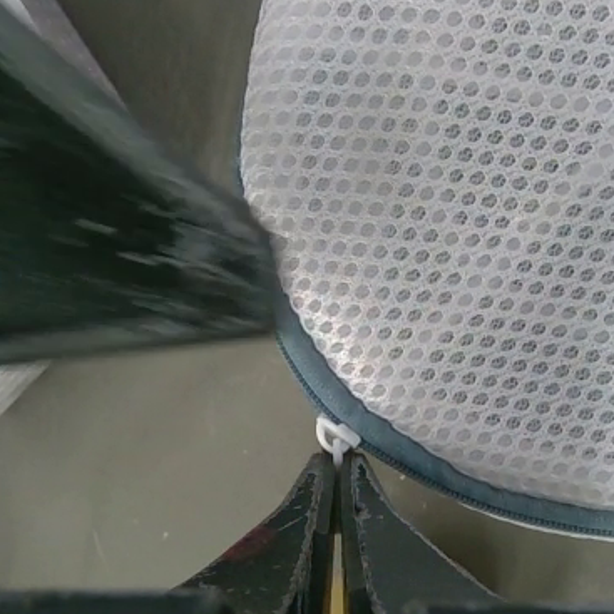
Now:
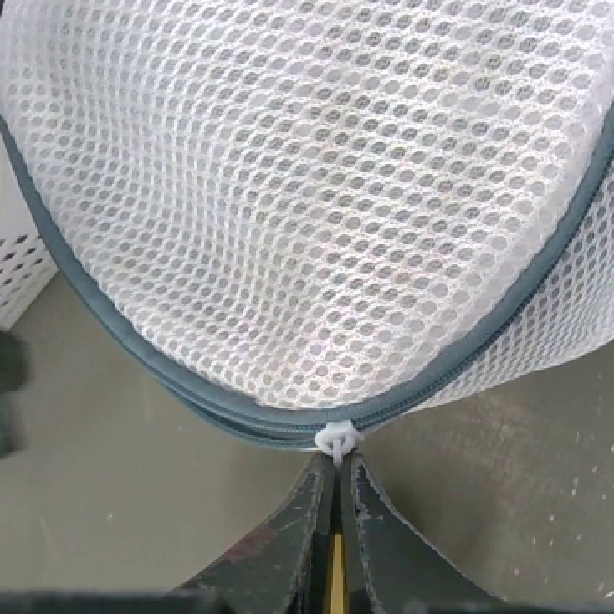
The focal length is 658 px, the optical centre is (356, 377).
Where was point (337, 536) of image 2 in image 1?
on the gripper
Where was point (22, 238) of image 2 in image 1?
hidden
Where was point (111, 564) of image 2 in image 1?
[164, 583]
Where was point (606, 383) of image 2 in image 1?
out of view
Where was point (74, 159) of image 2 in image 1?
hidden
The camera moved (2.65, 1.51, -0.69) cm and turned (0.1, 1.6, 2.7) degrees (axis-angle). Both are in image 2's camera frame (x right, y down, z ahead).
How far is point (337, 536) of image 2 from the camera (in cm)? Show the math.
Same point in image 1: it moves with the camera, so can't triangulate
Depth by eye: about 9.9 cm
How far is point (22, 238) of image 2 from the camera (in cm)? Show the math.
Same point in image 1: hidden, so can't triangulate
Depth by eye: about 27.2 cm
